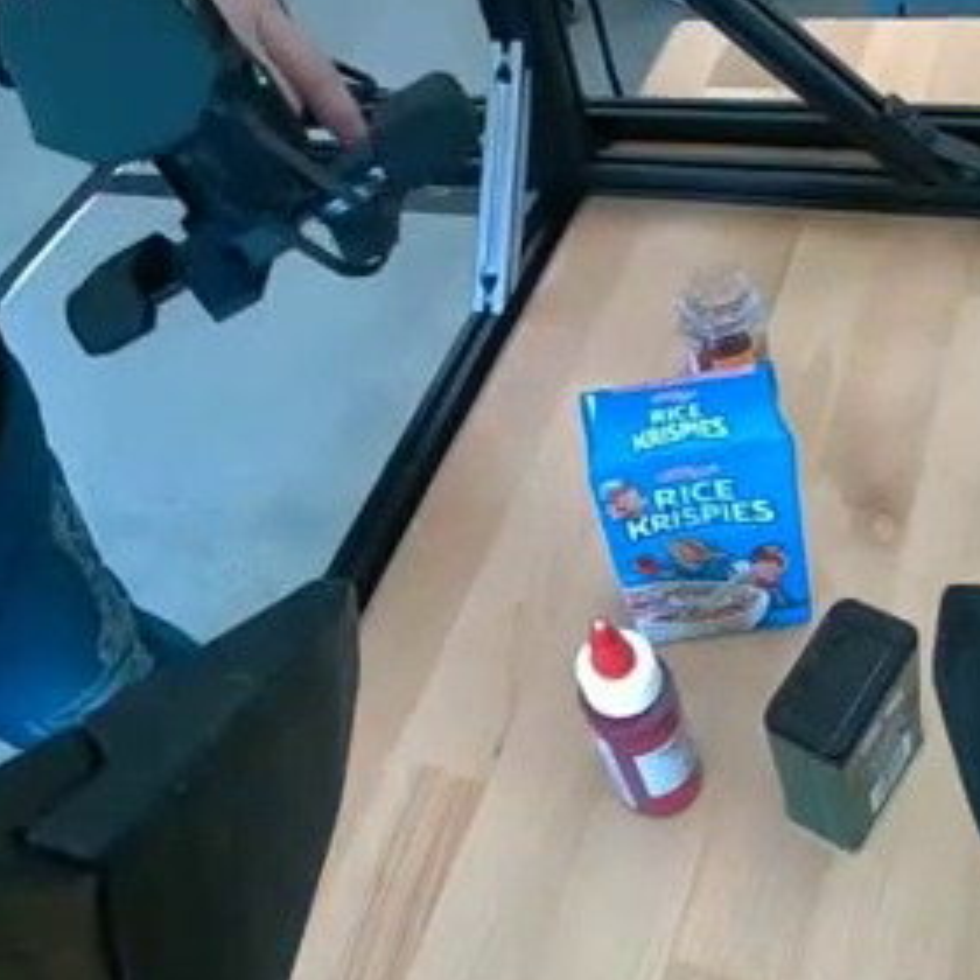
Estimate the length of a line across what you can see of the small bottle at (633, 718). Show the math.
Real size: about 3.0 cm
Edge pixels: (596, 732), (678, 702)
Size in pixels = sqrt((678 - 596)^2 + (732 - 702)^2) = 87 px
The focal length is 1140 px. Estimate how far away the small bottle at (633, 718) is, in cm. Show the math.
Distance from the camera = focal length * real size / size in pixels = 1140 * 3.0 / 87 = 39.3 cm
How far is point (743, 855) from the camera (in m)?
0.430
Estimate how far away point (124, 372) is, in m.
2.075
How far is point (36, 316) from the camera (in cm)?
225.7
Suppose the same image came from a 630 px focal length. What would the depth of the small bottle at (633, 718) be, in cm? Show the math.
Distance from the camera = focal length * real size / size in pixels = 630 * 3.0 / 87 = 21.7 cm
